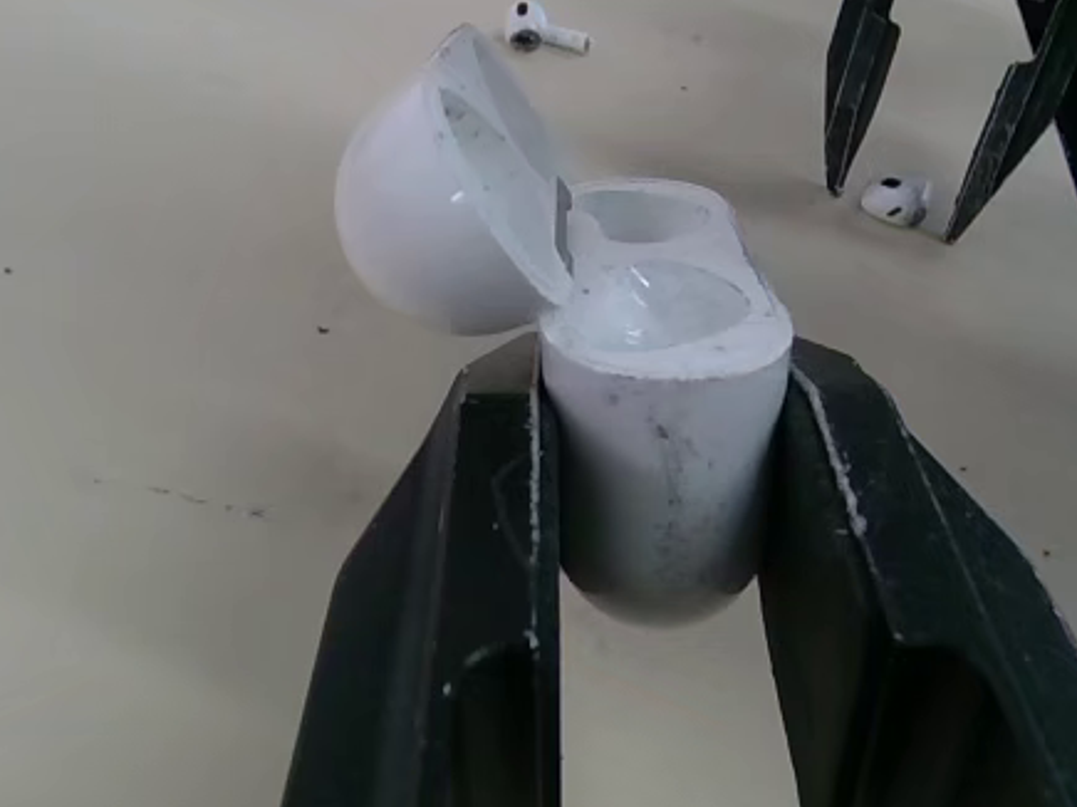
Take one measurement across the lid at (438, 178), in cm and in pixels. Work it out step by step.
Actual span ≈ 2.0 cm
Endpoints: (392, 99), (523, 323)
Span in the image = sqrt((523 - 392)^2 + (323 - 99)^2) = 259 px
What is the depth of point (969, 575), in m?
0.06
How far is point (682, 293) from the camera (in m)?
0.08
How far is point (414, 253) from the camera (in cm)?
6.9
